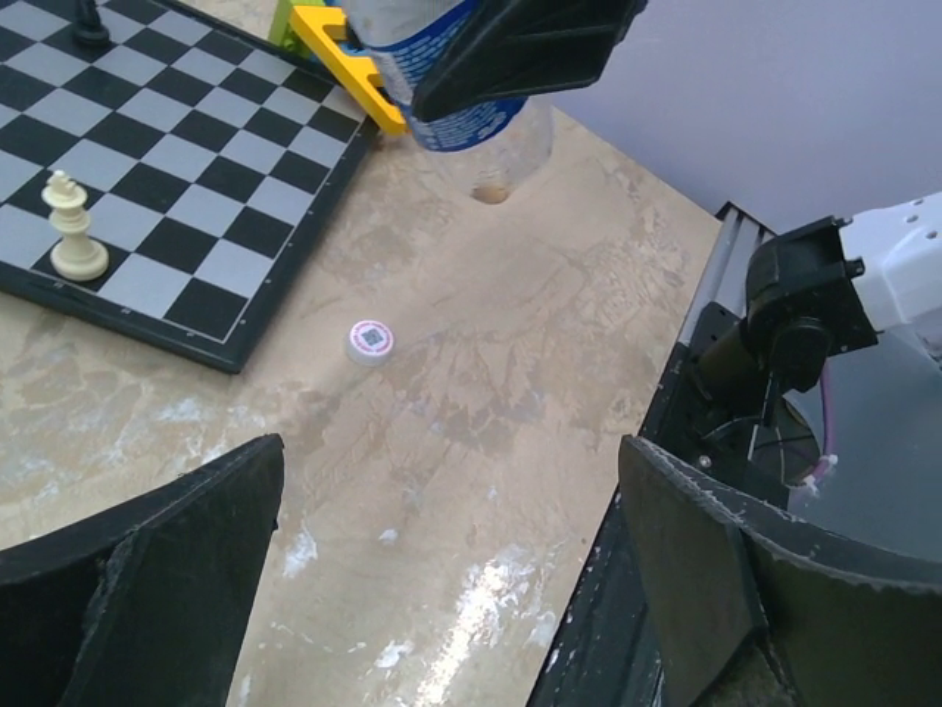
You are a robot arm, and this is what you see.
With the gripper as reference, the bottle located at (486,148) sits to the right.
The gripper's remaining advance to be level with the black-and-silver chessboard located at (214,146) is 30 cm.
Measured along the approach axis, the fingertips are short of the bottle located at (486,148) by 15 cm.
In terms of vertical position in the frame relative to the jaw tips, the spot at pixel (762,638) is further down.
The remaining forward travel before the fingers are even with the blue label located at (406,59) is 12 cm.
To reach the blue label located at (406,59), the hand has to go left.
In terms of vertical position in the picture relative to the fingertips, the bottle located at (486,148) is further up.
